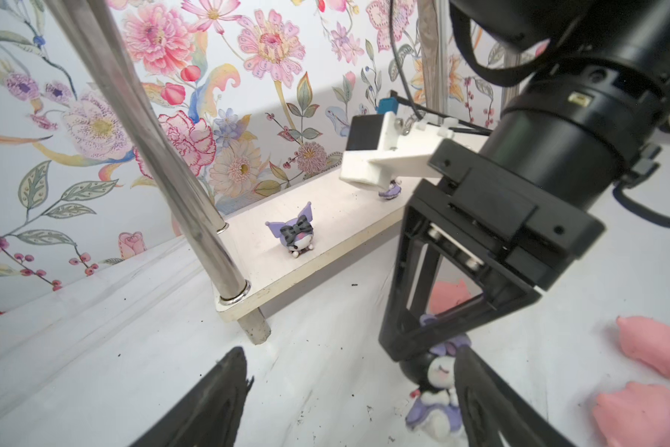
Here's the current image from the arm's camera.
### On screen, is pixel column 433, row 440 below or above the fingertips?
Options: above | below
below

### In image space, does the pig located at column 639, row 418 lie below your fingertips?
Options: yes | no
yes

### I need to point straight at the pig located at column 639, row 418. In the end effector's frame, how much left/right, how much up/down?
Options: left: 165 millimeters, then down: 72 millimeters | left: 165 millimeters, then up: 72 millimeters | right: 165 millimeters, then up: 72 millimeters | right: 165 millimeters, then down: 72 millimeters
right: 165 millimeters, then down: 72 millimeters

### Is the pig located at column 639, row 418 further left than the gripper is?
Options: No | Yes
No

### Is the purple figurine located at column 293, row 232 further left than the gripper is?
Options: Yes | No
Yes

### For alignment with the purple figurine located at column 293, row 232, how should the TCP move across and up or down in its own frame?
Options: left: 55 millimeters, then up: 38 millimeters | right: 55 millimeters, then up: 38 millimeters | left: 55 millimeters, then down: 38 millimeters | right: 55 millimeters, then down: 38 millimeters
left: 55 millimeters, then down: 38 millimeters

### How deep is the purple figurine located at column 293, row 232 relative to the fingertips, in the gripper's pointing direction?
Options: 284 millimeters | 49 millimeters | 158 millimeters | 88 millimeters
158 millimeters

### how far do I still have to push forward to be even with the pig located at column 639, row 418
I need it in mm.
17 millimeters

